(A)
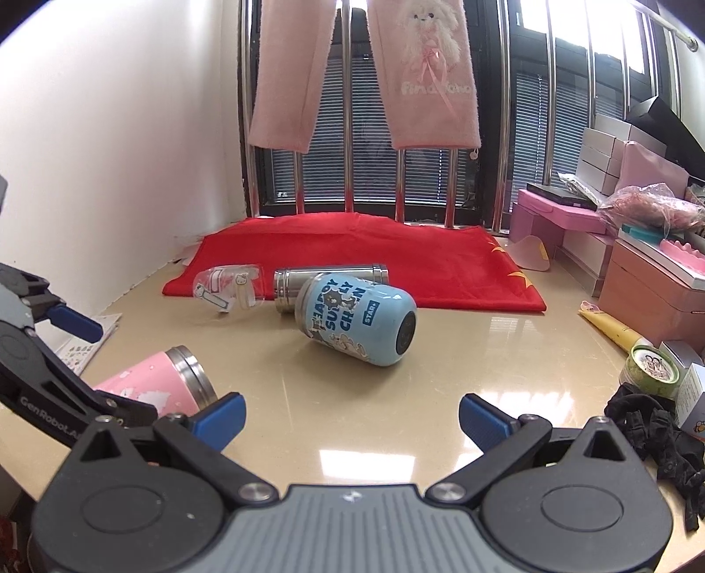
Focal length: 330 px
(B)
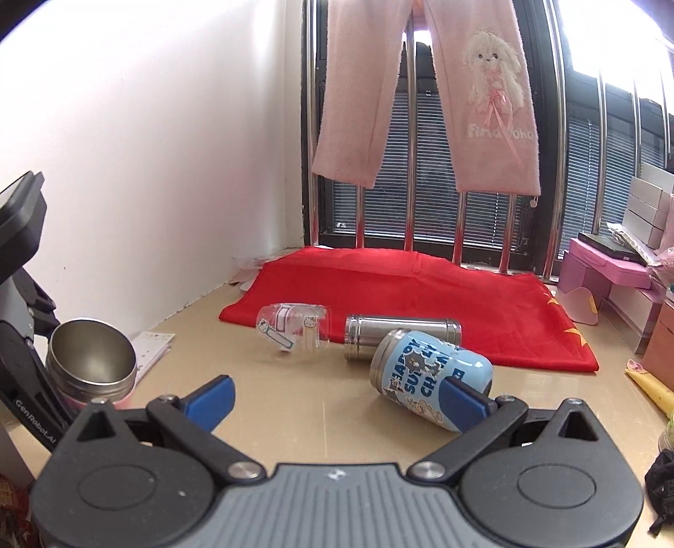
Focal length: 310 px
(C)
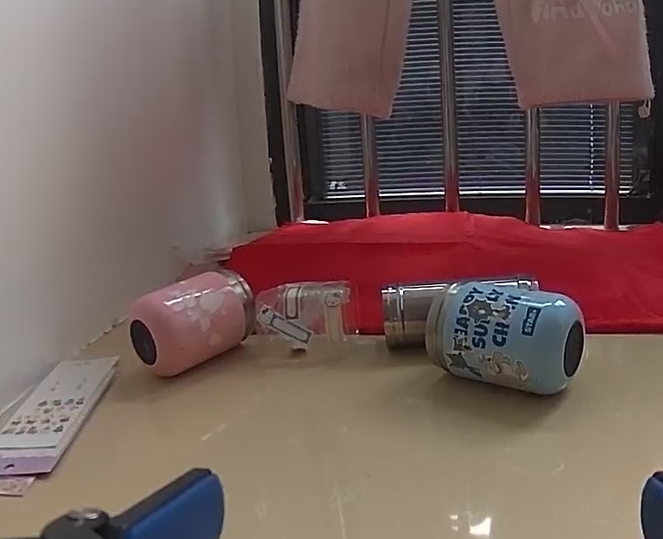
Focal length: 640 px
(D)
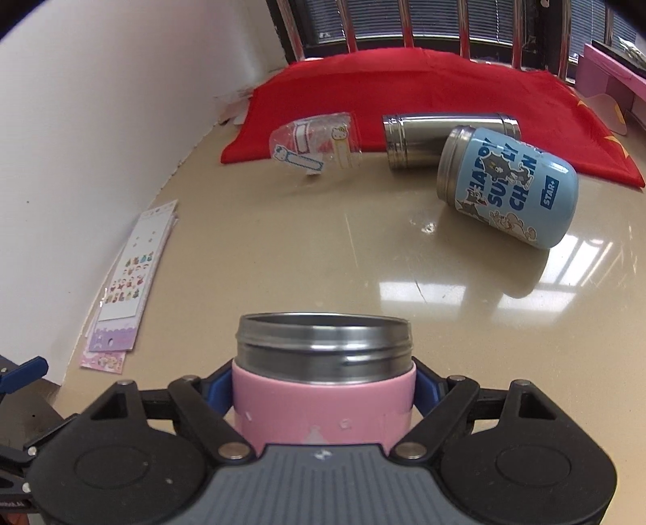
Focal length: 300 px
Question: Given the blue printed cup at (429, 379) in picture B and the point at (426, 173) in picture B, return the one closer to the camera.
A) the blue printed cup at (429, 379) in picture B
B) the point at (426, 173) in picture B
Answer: A)

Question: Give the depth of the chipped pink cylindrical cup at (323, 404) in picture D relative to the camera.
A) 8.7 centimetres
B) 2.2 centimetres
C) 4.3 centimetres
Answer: A)

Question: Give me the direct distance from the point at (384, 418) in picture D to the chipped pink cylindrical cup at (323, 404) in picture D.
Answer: 2.3 centimetres.

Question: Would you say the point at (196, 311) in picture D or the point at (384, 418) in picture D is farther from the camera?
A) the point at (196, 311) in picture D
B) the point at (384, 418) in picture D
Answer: A)

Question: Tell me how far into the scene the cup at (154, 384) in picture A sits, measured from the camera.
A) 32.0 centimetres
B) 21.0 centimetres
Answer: B)

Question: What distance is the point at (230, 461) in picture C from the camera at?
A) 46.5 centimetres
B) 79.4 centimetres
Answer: A)

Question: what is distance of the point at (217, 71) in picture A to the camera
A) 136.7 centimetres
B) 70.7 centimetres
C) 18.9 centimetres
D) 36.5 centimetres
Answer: B)

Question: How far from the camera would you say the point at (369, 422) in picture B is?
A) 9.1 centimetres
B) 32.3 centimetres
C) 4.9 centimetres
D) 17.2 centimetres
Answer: B)

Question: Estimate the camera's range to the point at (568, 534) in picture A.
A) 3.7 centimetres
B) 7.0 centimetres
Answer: A)

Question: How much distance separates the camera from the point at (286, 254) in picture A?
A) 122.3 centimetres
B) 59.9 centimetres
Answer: B)

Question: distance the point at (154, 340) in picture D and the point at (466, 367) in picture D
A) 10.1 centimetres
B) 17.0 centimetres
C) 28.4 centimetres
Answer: C)

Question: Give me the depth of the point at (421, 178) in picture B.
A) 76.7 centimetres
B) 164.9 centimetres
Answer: A)

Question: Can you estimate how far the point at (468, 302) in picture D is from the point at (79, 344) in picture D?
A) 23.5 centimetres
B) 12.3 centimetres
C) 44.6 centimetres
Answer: C)

